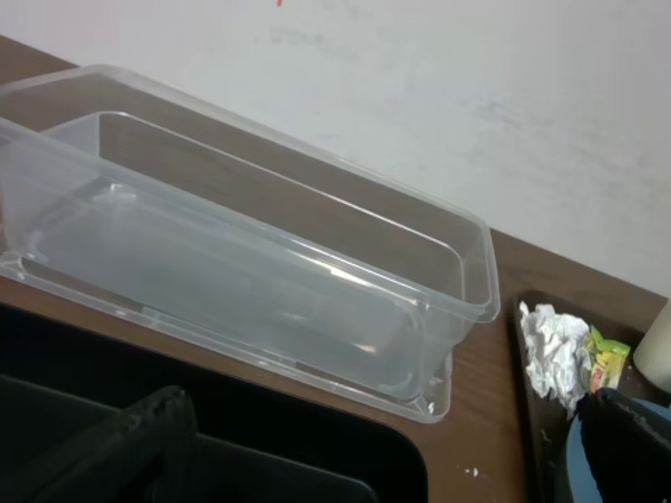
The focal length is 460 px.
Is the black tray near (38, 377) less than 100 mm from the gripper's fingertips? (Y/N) N
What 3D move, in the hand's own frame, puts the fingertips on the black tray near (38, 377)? 179 mm to the left, 87 mm down, 108 mm forward
